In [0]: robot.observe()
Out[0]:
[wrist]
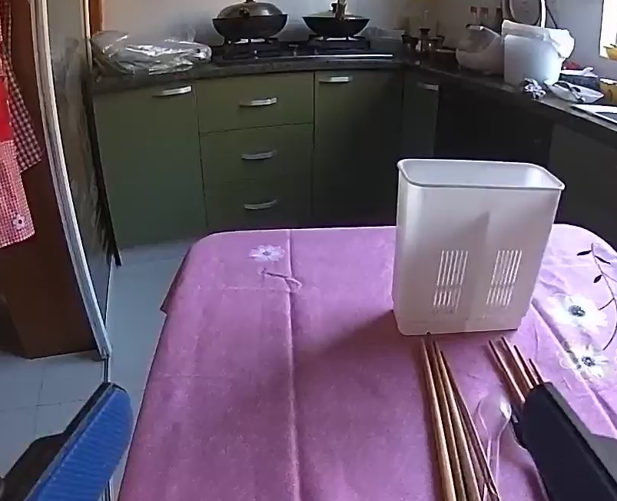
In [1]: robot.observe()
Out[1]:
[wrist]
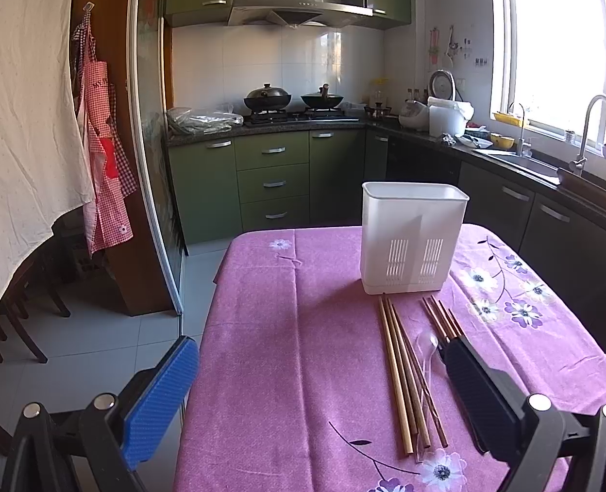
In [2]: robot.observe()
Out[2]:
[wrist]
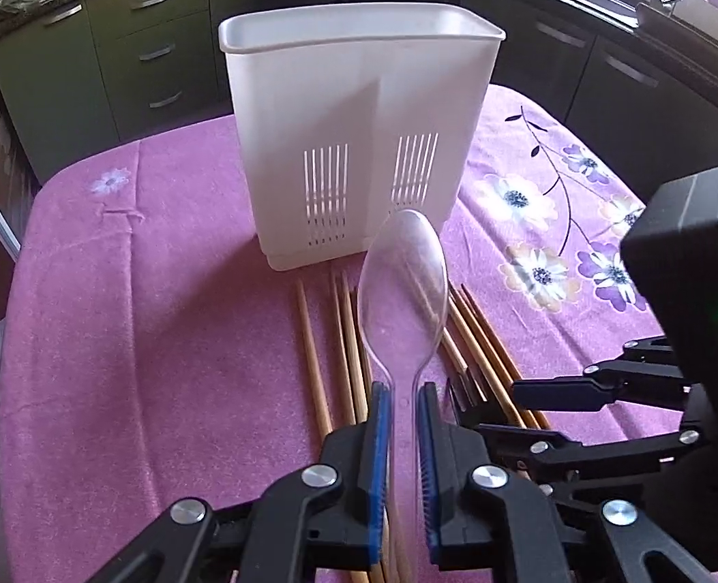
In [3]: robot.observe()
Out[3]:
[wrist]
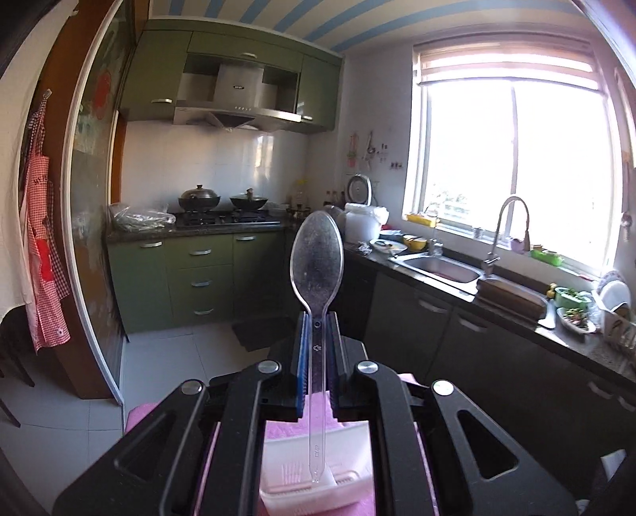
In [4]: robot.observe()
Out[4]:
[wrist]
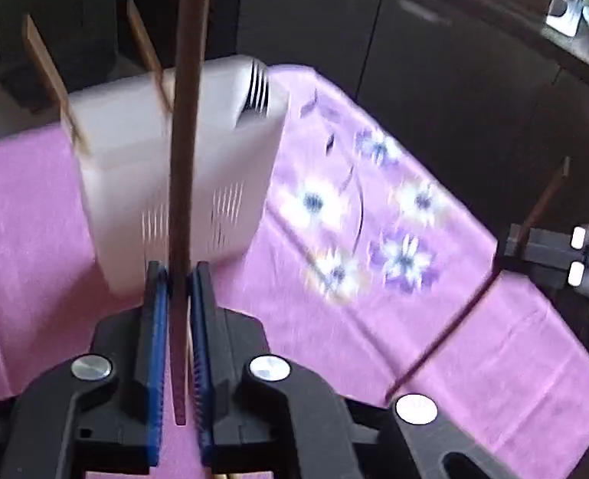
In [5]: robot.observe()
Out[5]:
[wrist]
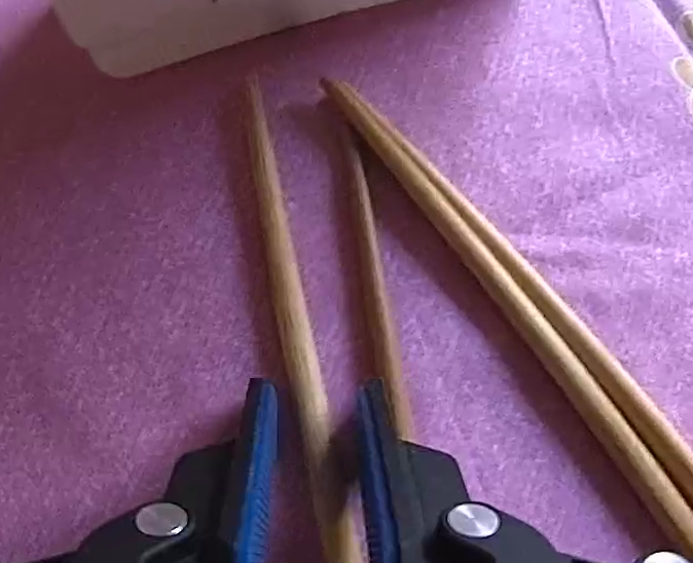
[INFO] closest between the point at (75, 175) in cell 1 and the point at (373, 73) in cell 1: the point at (75, 175) in cell 1
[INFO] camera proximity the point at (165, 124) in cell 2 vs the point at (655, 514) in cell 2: the point at (655, 514) in cell 2
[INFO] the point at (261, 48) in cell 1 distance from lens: 188.2 cm
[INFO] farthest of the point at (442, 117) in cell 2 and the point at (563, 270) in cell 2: the point at (563, 270) in cell 2
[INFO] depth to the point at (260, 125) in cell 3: 177.4 cm
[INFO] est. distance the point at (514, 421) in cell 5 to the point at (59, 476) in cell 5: 10.0 cm
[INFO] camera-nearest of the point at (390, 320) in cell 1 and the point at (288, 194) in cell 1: the point at (390, 320) in cell 1
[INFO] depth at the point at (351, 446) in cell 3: 19.1 cm
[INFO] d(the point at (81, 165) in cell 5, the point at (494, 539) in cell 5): 12.4 cm
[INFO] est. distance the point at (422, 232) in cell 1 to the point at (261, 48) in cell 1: 215.8 cm
